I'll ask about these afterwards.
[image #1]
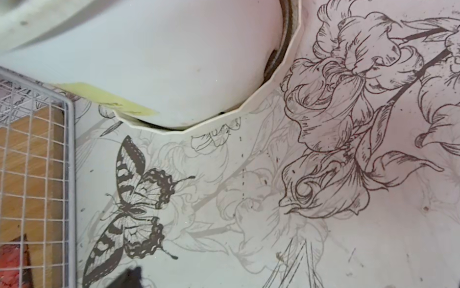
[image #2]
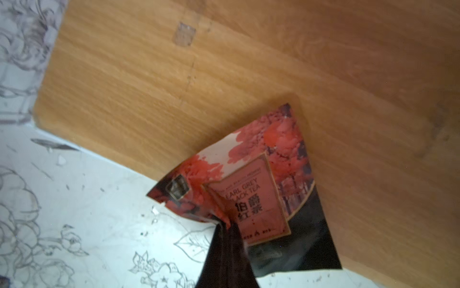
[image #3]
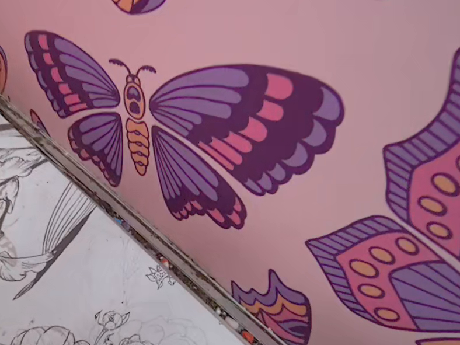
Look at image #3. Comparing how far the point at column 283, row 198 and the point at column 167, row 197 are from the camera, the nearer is the point at column 283, row 198.
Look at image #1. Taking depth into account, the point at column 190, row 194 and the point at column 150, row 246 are 3.8 cm apart.
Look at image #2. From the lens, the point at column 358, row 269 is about 10.5 cm away.
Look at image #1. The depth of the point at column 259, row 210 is 20.7 cm.
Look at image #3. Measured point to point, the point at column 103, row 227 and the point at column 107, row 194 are 9.4 cm apart.
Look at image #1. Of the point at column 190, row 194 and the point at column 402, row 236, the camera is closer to the point at column 402, row 236.
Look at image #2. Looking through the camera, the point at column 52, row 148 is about 11.2 cm away.
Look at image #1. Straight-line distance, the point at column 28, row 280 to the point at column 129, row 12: 19.0 cm.
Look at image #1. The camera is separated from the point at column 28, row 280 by 24.6 cm.
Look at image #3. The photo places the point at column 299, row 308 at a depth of 33.3 cm.
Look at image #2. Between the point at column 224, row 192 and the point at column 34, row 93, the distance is 13.9 cm.
